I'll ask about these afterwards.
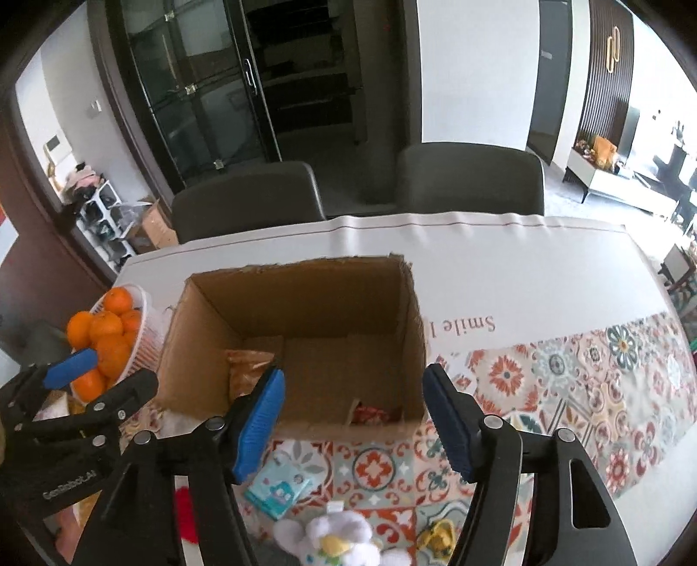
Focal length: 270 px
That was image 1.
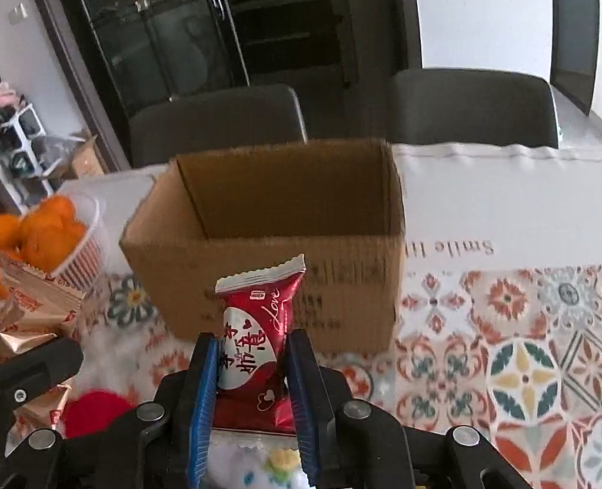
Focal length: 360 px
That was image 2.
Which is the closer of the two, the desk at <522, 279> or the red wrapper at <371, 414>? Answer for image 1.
red wrapper
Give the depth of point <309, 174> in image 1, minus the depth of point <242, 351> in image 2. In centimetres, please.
36.9
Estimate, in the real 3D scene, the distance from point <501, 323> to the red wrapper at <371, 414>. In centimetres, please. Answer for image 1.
22.9
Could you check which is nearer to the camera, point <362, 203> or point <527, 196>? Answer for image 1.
point <527, 196>
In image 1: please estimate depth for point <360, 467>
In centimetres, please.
26.7
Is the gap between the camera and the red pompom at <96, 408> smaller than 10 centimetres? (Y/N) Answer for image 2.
N
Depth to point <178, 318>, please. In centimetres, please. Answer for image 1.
23.2
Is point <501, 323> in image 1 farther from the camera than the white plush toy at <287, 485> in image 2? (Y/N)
Y
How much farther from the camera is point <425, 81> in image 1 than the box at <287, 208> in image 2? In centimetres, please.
43.5
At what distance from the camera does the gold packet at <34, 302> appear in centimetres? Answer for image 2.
11.7
